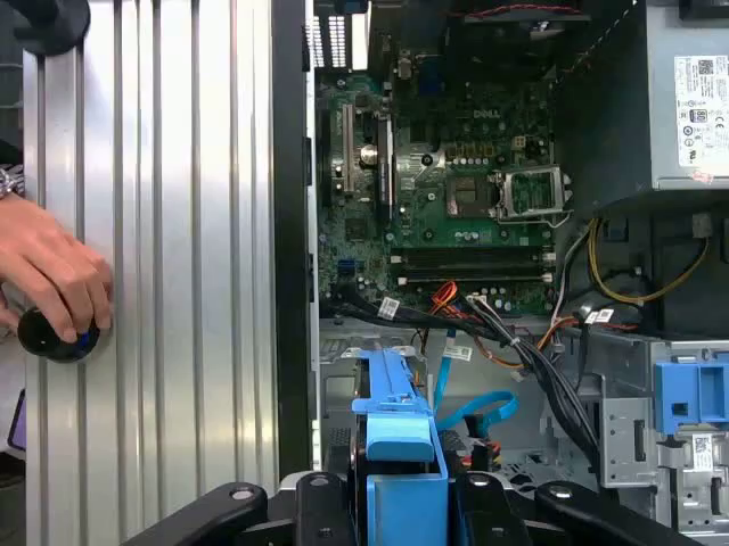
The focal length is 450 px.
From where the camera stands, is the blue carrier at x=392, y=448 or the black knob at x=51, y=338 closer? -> blue carrier
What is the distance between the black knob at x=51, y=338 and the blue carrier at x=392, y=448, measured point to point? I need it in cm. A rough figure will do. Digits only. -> 41
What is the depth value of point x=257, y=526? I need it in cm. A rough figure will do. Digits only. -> 10
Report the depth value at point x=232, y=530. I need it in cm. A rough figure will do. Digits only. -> 10
